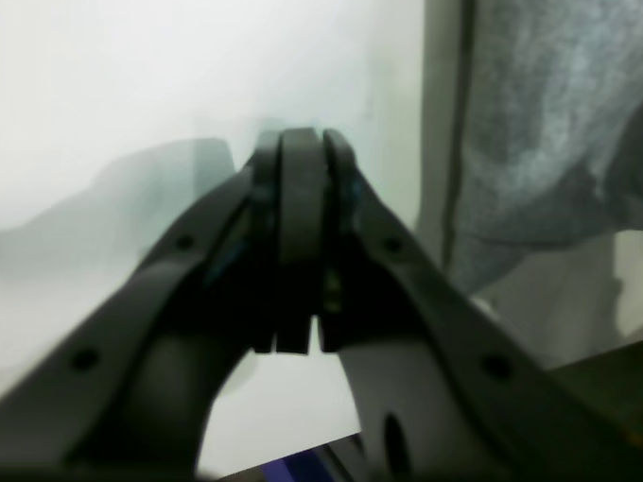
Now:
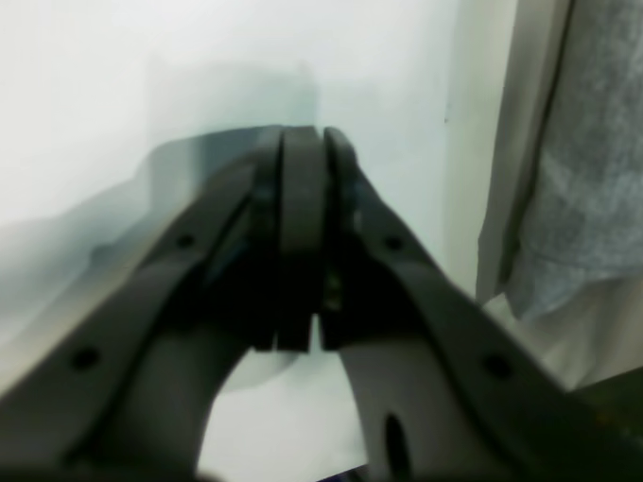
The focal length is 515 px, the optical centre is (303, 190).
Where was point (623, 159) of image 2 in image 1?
[520, 139]
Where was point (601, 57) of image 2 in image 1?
[492, 52]
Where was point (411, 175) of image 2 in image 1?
hidden
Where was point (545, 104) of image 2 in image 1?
[461, 98]
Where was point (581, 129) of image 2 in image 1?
[485, 116]
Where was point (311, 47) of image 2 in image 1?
[239, 60]
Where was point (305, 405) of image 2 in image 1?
[269, 378]
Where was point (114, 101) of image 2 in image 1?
[77, 112]
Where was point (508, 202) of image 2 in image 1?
[439, 187]
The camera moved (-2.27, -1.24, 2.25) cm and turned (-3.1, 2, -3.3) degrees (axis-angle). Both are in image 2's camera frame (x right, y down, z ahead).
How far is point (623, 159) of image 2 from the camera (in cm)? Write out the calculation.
Match in image 1: (520, 139)
Lens distortion: small
Without the rotation = (520, 139) rotated by (3.1, -2, 3.3) degrees = (504, 124)
Parallax in x = 504 - 623 = -119 px
Pixels from centre = 504 - 303 = 201 px
Depth = (focal length * move right - pixels from centre * move ahead) / parallax = (515 * (-2.27) - 201 * 2.25) / (-119) = (-1169.05 - 452.25) / (-119) = -1621.3 / (-119) = 13.6 cm
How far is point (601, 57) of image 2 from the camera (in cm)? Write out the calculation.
Match in image 1: (492, 52)
Lens distortion: small
Without the rotation = (492, 52) rotated by (3.1, -2, 3.3) degrees = (483, 34)
Parallax in x = 483 - 601 = -118 px
Pixels from centre = 483 - 303 = 180 px
Depth = (focal length * move right - pixels from centre * move ahead) / parallax = (515 * (-2.27) - 180 * 2.25) / (-118) = (-1169.05 - 405) / (-118) = -1574.05 / (-118) = 13.3 cm
